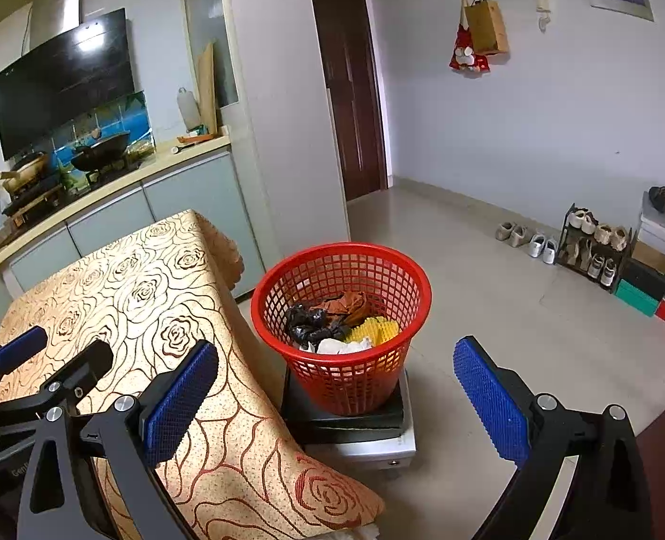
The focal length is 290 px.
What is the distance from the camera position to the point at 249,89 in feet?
2.482

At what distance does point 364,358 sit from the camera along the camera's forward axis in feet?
0.832

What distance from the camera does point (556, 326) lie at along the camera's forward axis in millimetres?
952

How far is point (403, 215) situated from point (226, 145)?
4.231 feet

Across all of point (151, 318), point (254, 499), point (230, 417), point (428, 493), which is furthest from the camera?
point (428, 493)

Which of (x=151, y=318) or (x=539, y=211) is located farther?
(x=539, y=211)

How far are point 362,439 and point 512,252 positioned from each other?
4.641 feet

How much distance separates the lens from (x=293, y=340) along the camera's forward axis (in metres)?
0.375

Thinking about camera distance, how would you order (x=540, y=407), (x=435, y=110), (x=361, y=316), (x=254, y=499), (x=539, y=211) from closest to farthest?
(x=540, y=407) < (x=254, y=499) < (x=361, y=316) < (x=539, y=211) < (x=435, y=110)

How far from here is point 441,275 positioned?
1372 millimetres

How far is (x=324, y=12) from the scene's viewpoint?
1456mm

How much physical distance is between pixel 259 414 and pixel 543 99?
1.789 meters

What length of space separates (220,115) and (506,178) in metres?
1.631

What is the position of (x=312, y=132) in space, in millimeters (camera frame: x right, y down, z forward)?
(-69, -476, 942)

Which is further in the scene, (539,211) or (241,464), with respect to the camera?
(539,211)

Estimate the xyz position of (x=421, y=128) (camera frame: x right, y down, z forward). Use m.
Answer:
(0.650, -1.034, 1.897)

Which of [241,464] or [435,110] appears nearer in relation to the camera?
[241,464]

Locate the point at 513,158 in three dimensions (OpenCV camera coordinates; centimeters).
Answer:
(108.9, -66.1, 142.4)

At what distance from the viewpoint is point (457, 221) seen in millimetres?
1770

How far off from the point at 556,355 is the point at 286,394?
1.030m

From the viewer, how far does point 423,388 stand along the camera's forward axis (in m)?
0.899

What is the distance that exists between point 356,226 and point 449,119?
3.219 feet

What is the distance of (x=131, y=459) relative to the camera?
0.150 feet
